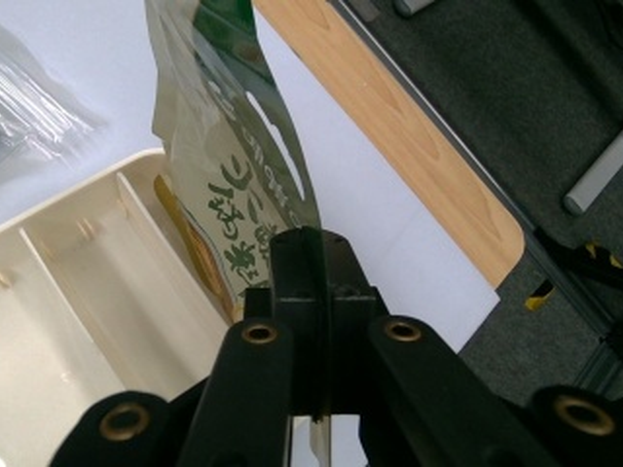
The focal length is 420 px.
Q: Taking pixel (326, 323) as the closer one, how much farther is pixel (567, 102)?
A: 135.7 centimetres
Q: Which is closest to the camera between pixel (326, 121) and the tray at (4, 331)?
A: the tray at (4, 331)
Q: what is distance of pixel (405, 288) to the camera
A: 30.4 centimetres
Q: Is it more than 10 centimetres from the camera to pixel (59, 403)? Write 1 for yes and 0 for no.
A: 1
